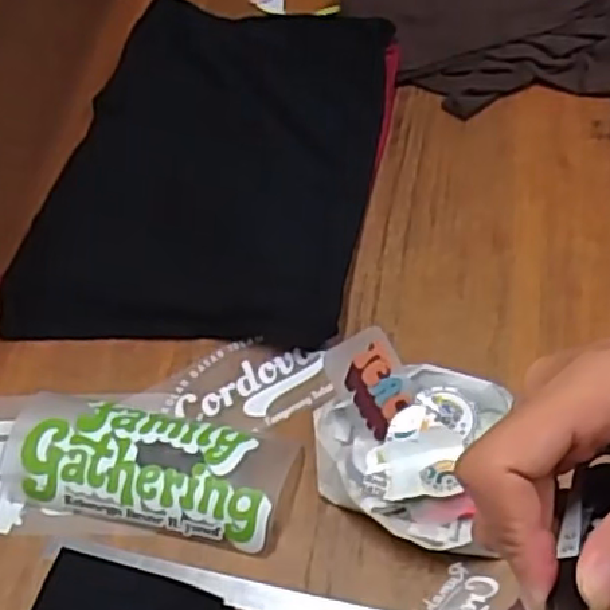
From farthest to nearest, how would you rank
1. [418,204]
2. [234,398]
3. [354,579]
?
[418,204] → [234,398] → [354,579]

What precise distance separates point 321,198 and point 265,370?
25.0 centimetres

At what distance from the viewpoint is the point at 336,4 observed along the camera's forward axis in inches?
45.92

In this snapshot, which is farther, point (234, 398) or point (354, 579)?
point (234, 398)

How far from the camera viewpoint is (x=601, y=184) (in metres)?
0.950

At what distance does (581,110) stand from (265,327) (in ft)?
1.592

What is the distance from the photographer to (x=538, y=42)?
1069 mm

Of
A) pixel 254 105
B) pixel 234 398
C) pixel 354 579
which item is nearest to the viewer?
pixel 354 579

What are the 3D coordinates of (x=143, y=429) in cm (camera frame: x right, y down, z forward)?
(-14.8, 11.6, 79.0)

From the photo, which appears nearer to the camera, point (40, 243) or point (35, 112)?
point (40, 243)

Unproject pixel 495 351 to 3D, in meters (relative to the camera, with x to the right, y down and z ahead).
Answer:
(0.191, 0.047, 0.831)

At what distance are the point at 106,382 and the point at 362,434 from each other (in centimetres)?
27.5

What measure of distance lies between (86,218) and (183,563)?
41.0 cm

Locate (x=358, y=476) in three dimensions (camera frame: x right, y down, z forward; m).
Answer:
(0.048, 0.156, 0.756)

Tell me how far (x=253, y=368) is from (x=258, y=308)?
2.69 inches

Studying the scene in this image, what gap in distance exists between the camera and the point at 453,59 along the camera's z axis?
1082 millimetres

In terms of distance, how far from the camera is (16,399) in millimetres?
874

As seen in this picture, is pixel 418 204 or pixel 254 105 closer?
pixel 418 204

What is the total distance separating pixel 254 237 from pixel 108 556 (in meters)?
0.387

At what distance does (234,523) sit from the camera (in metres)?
0.731

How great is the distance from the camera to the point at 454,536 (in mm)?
714

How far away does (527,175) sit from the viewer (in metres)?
0.970

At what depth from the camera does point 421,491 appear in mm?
723
